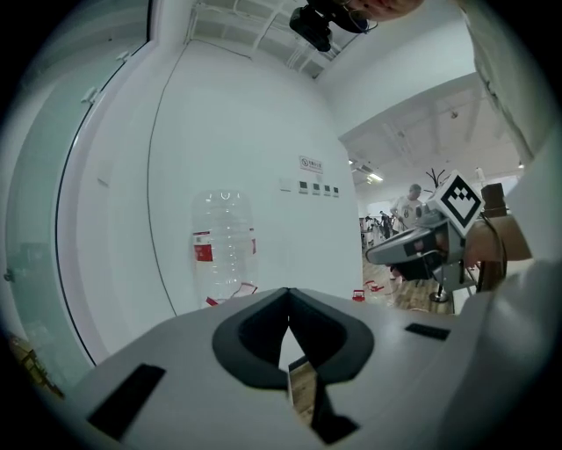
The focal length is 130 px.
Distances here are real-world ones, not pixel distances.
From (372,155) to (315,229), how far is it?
15.467ft

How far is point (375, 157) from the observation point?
12.923ft

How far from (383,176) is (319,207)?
6.138 metres

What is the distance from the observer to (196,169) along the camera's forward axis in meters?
0.590

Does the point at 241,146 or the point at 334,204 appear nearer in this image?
the point at 241,146

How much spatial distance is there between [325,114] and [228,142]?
1.343 metres

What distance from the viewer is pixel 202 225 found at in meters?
0.403

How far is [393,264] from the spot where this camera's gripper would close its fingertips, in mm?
147

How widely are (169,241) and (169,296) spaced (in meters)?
0.265

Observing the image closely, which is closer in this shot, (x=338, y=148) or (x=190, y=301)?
(x=190, y=301)

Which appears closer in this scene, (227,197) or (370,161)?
(227,197)

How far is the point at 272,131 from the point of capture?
0.871 m

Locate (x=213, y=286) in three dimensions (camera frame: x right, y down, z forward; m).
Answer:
(-0.252, 0.229, 0.426)

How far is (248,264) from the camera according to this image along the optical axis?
0.488m

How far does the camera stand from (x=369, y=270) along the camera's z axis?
8.978 ft

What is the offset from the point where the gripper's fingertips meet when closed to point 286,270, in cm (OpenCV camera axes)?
(1.6, 24.3, 71.9)

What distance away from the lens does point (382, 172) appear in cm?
497.5

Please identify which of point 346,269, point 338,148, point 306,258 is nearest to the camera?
point 306,258

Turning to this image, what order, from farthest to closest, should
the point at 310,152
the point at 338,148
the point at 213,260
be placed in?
the point at 338,148, the point at 310,152, the point at 213,260

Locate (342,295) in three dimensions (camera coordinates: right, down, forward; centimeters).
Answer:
(56.6, 68.6, 112.1)

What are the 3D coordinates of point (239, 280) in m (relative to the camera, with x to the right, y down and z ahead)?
(-0.167, 0.216, 0.471)

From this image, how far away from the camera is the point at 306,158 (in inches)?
40.37

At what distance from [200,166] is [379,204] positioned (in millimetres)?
6800

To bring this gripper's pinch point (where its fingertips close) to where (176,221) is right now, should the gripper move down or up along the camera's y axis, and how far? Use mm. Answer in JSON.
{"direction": "up", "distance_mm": 69}

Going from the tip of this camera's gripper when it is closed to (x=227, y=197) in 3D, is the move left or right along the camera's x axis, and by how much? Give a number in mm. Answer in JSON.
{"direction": "left", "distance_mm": 204}

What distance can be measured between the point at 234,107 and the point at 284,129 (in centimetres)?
40.9

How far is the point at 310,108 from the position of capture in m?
1.167
